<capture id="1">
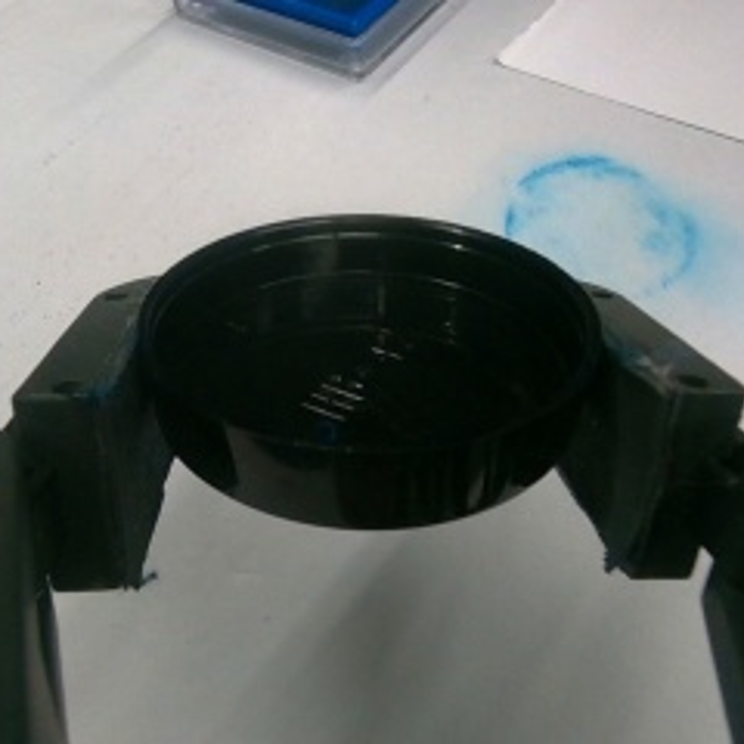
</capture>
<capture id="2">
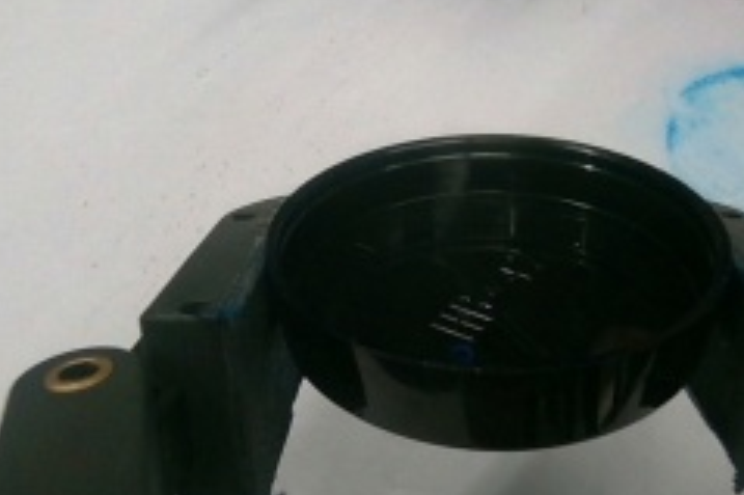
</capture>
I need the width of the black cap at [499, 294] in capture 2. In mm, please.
56
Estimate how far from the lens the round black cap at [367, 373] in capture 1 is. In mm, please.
103
